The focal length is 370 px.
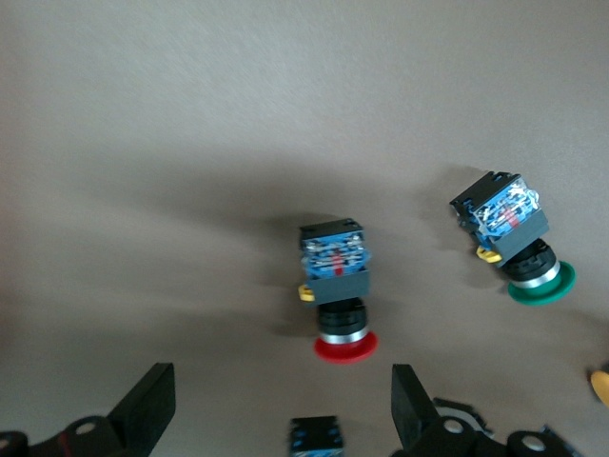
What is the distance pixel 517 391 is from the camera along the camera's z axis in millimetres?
270

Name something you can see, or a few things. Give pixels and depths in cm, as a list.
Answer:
- red-capped button (336, 286): 20.0 cm

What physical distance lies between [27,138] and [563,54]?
0.294 metres

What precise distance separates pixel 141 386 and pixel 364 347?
126mm

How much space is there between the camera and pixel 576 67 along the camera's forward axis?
210 mm

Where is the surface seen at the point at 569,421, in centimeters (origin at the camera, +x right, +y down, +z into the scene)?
(20.3, 14.6, 28.4)

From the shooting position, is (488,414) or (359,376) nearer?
(359,376)

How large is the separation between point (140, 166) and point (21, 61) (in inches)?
2.79

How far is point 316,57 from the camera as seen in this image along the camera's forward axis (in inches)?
7.59

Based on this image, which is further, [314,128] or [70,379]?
[70,379]

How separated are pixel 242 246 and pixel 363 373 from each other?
4.76 inches

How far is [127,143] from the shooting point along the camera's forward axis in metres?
0.193

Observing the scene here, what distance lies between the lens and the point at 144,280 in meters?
0.214

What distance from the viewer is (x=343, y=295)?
202 mm

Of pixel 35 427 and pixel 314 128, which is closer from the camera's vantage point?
pixel 314 128

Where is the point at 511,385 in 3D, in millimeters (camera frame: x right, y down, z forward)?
(150, 112, 268)

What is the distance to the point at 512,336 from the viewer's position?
257 millimetres

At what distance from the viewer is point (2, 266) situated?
0.665ft
